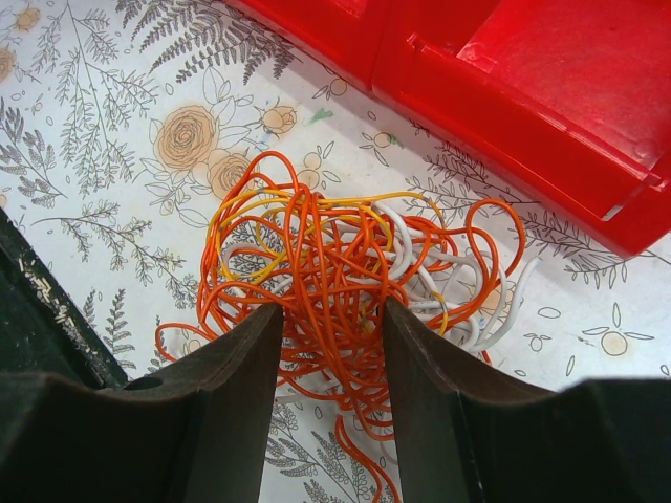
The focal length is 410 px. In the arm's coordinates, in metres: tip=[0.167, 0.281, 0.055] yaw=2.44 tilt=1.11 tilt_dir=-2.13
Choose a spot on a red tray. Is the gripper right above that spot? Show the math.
Red tray: pixel (550, 88)
Going straight down, the gripper lands at: (332, 309)
Offset right in the picture ≈ 0.091 m
Offset up in the picture ≈ 0.100 m
Picture right, in the arm's axes = (cos(yaw), sin(yaw)) = (cos(2.44), sin(2.44)) = (-0.764, 0.645)
Picture up, in the arm's axes = (-sin(yaw), cos(yaw)) = (-0.645, -0.764)
Move = offset right * picture right + offset up * picture up = 0.091 * (-0.764, 0.645) + 0.100 * (-0.645, -0.764) = (-0.134, -0.018) m
New position = tip + move = (0.167, 0.281) + (-0.134, -0.018) = (0.033, 0.263) m
Distance to move = sqrt((-0.134)^2 + (-0.018)^2) = 0.135 m
Lined up (within 0.02 m)? 0.135 >= 0.02, so no
